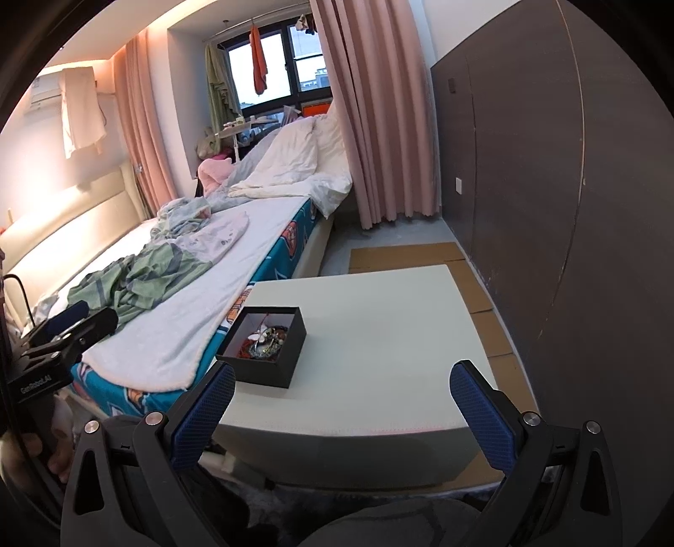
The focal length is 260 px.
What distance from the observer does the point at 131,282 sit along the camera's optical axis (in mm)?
594

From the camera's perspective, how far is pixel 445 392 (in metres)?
0.29

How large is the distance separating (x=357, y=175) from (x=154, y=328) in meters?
1.44

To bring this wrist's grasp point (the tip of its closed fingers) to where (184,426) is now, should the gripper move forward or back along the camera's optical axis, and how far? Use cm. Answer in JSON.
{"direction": "back", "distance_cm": 6.7}

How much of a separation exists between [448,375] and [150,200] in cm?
277.9

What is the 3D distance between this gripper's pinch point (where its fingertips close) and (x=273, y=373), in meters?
0.23

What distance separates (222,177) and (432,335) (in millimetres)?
1974

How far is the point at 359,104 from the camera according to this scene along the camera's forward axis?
1350mm

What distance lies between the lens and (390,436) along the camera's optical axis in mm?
264

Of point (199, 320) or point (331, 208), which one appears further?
point (331, 208)

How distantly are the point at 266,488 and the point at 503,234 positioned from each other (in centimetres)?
118.0

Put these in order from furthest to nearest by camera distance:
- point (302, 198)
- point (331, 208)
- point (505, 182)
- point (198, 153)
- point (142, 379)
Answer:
1. point (198, 153)
2. point (331, 208)
3. point (302, 198)
4. point (505, 182)
5. point (142, 379)

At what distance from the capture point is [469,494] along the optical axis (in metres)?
0.45

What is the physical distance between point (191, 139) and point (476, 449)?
2735mm

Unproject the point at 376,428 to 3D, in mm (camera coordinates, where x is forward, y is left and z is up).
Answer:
(274, -42, -164)

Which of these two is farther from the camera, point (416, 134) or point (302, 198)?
point (416, 134)

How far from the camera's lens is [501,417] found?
64mm

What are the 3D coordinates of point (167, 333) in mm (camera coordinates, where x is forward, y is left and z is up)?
(485, 391, -98)

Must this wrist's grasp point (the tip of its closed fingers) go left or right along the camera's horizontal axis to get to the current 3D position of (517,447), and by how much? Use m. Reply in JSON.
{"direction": "right", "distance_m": 0.051}

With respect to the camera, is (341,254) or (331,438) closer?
(331,438)

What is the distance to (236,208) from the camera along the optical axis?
1.33m

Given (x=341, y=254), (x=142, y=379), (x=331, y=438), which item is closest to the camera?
(x=331, y=438)

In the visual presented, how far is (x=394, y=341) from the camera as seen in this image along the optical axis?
1.286 ft

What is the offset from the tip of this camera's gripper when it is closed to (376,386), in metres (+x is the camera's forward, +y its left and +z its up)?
(0.199, -0.047, -0.093)

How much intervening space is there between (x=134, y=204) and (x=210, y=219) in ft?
5.04

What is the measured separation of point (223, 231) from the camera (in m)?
0.97

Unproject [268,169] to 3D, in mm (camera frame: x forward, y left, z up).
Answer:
(1636, 503, 843)
